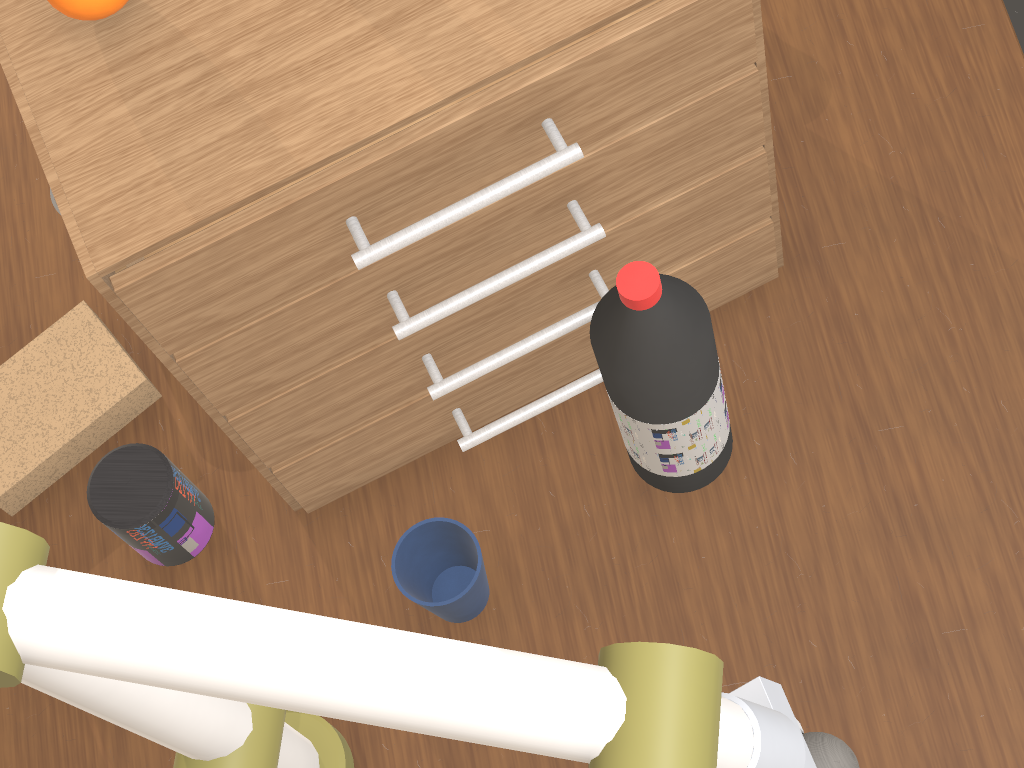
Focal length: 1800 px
- est. distance the can located at <150, 504> to the bottle located at <663, 378>: 0.45 m
- more distant: the can located at <150, 504> or point <547, 160>: The can located at <150, 504>
- depth reading for the cup located at <442, 569>: 1.49 m
